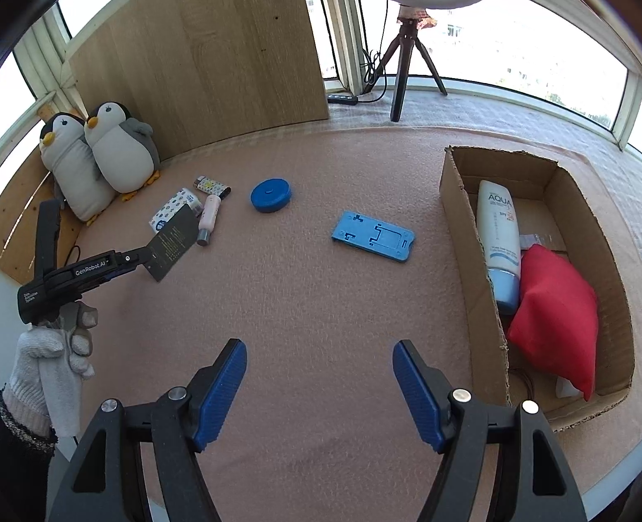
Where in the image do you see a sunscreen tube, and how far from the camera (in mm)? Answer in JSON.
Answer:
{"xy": [497, 238], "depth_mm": 183}

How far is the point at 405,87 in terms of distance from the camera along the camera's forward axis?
0.330 meters

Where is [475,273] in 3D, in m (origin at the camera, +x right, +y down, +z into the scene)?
(0.116, 0.008, 0.167)

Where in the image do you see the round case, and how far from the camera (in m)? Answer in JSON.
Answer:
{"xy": [271, 194], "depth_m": 0.290}

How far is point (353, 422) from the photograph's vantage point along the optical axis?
0.165 metres

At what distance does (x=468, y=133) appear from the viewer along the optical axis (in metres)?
0.321

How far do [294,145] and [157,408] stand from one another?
0.380 meters

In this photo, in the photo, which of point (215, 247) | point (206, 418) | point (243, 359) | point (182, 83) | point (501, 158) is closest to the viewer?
point (206, 418)

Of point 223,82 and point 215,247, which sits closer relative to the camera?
point 215,247

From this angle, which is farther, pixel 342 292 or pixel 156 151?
pixel 156 151

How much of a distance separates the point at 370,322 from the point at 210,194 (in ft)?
0.847

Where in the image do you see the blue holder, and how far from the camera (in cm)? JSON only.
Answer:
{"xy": [373, 236], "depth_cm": 24.2}

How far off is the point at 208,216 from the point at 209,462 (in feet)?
0.884

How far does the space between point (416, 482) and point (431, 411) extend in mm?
139

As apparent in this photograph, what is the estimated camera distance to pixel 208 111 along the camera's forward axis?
0.384 metres

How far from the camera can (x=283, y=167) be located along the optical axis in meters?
0.336

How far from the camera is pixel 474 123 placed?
34.0cm

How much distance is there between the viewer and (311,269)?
0.794 feet

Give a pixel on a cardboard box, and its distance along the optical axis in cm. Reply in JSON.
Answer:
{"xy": [454, 188], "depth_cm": 20.2}

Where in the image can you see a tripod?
(404, 56)

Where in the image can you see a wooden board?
(202,64)

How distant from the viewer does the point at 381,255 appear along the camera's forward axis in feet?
0.770

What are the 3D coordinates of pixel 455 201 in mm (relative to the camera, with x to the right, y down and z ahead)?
(121, -55, 203)
